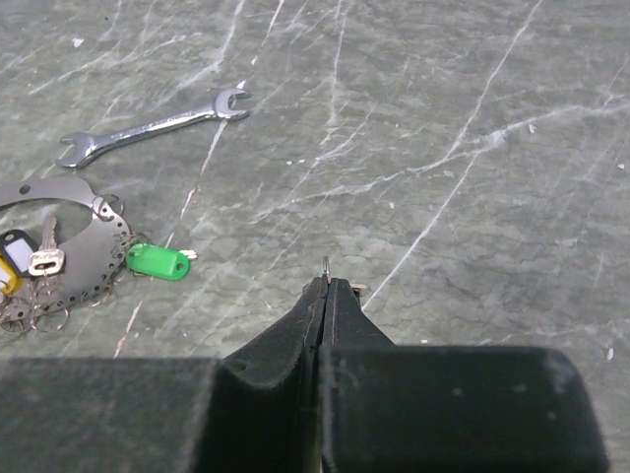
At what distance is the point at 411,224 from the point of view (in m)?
0.330

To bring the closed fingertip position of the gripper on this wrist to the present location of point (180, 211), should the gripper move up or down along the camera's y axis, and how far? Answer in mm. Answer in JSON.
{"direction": "up", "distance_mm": 39}

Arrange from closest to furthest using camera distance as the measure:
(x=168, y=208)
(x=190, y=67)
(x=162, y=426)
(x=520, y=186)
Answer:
(x=162, y=426) < (x=520, y=186) < (x=168, y=208) < (x=190, y=67)

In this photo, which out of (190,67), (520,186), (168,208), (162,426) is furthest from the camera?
(190,67)

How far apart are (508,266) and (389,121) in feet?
0.513

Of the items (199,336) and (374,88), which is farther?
(374,88)

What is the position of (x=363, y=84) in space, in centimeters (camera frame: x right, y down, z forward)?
(4.5, -13.7, 38.2)

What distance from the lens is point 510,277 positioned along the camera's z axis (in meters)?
0.307

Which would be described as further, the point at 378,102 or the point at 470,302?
the point at 378,102

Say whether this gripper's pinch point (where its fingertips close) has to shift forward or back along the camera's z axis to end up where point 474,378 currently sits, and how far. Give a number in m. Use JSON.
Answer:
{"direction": "back", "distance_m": 0.118}

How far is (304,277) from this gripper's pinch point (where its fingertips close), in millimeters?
177

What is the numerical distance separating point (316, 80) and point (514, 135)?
18.1 centimetres

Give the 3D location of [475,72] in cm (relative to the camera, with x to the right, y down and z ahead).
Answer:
(14.6, -14.8, 37.4)

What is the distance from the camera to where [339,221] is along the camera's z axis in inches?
13.31

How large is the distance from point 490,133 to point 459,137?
0.089 ft

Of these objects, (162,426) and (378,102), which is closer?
(162,426)

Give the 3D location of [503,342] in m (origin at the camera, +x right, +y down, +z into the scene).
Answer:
(0.134, 0.075, 0.292)

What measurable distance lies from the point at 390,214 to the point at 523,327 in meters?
0.128

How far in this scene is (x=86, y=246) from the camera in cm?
35.3

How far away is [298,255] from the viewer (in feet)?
1.090

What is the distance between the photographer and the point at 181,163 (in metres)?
0.373

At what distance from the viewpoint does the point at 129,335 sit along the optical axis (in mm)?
325

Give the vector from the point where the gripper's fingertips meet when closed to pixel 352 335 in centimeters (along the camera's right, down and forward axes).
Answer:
(0.2, 0.3, -5.8)

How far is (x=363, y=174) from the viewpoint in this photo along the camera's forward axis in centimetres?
35.0

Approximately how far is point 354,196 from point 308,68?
13.8 cm

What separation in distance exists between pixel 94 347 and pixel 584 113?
43.6 cm

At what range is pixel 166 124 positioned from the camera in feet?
1.266
